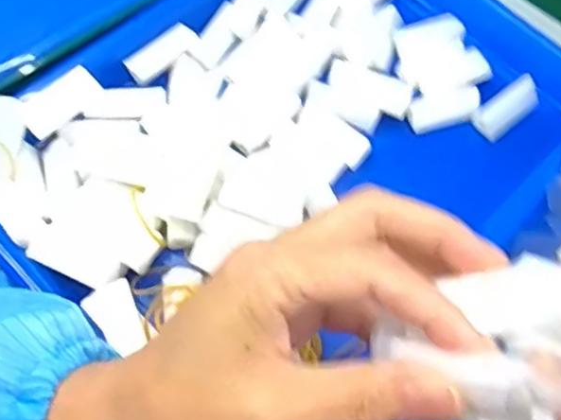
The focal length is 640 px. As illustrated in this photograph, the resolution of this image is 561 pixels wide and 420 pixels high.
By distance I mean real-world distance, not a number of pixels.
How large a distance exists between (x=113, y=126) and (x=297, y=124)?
0.106 metres

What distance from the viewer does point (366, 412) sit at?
20.0 centimetres

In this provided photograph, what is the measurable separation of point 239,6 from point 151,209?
0.490 feet

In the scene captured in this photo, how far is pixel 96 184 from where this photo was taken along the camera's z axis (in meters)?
0.356

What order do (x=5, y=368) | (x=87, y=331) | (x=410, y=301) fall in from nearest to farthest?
(x=410, y=301) → (x=5, y=368) → (x=87, y=331)

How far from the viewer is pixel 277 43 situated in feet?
1.341

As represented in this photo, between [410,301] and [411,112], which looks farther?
[411,112]

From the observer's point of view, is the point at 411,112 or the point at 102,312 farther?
the point at 411,112

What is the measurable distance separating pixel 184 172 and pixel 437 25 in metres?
0.195

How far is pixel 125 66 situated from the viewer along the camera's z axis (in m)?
0.396

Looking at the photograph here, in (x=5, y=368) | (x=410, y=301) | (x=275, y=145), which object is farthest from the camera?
(x=275, y=145)

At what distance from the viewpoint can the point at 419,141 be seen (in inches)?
15.30

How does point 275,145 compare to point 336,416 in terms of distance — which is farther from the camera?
point 275,145

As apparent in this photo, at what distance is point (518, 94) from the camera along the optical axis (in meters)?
0.392

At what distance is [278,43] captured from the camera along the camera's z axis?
409 mm

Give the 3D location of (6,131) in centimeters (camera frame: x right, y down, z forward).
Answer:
(-14.8, -4.3, 35.7)

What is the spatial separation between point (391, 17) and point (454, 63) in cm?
5.3

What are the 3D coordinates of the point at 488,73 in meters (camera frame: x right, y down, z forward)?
(0.133, -0.088, 0.399)

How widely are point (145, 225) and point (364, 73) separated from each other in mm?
166

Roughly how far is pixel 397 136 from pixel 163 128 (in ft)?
0.460

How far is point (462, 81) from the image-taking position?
396 millimetres

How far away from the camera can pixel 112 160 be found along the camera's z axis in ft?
1.187

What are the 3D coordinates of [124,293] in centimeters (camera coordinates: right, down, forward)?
(-7.7, 4.1, 32.5)
